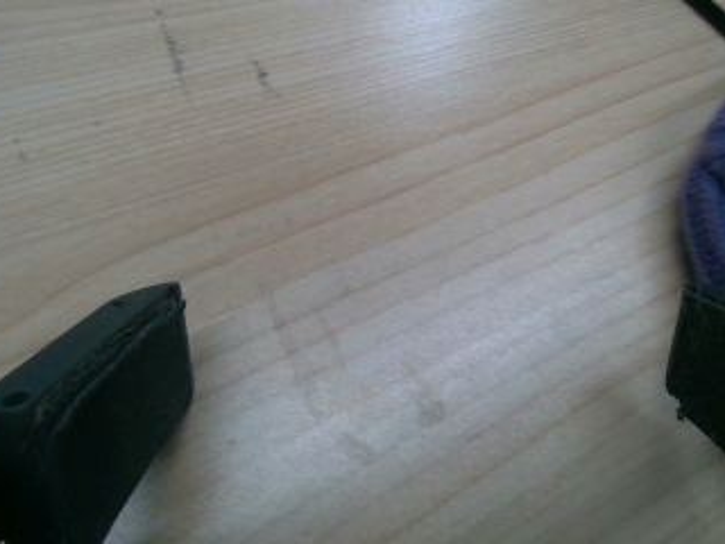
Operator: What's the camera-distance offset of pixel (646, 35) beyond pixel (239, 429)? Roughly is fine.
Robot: 0.06 m
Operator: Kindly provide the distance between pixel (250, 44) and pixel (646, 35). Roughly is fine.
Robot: 0.13 m
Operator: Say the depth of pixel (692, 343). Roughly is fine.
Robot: 0.08 m
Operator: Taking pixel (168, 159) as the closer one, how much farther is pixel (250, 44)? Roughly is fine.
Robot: 0.02 m
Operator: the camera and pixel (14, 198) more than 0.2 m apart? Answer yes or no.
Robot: No
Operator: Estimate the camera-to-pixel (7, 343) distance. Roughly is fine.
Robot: 0.10 m
